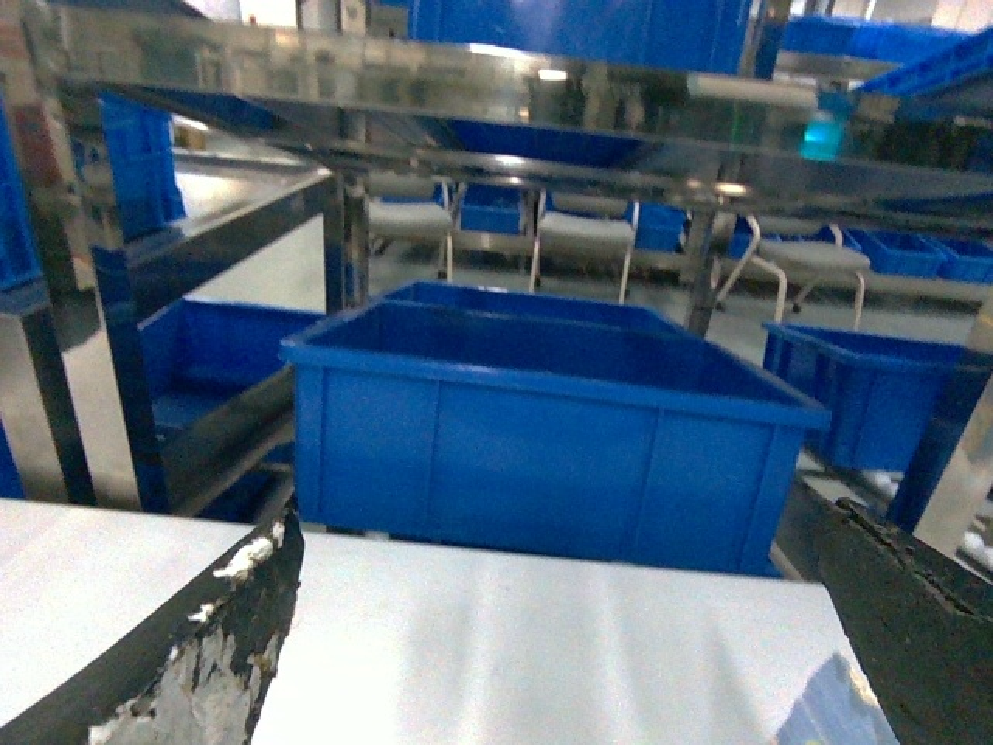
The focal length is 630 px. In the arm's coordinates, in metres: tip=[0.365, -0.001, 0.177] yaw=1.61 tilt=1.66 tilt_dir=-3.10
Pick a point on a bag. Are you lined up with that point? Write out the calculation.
Bag: pixel (838, 719)
Spot straight below the gripper: below the image
Offset right in the image ≈ 0.124 m
Offset up in the image ≈ 0.068 m
Image right, in the arm's axes = (cos(yaw), sin(yaw)) = (cos(1.61), sin(1.61)) = (-0.039, 0.999)
Image up, in the arm's axes = (-sin(yaw), cos(yaw)) = (-0.999, -0.039)
Move = offset right · image right + offset up · image up = 0.124 · (-0.039, 0.999) + 0.068 · (-0.999, -0.039) = (-0.073, 0.121) m
New position = tip + move = (0.365, -0.001) + (-0.073, 0.121) = (0.292, 0.120) m
Length of the move = √((-0.073)² + 0.121²) = 0.141 m
Lined up (within 0.02 m)? 0.141 ≥ 0.02, so no
